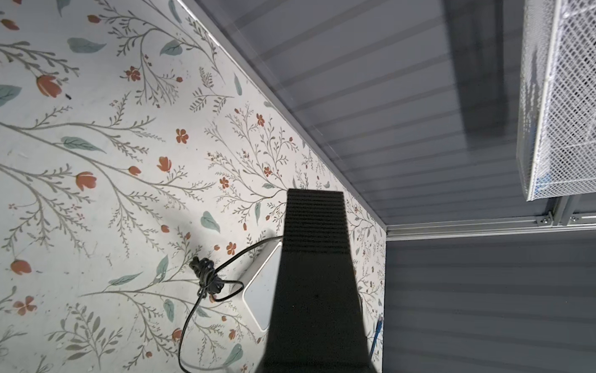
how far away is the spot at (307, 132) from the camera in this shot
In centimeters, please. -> 61.4 centimeters
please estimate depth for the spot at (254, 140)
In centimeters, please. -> 43.9 centimeters
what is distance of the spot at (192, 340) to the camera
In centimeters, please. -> 31.2 centimeters
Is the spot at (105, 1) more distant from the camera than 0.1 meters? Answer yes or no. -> Yes
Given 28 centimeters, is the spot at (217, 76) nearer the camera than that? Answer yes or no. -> No
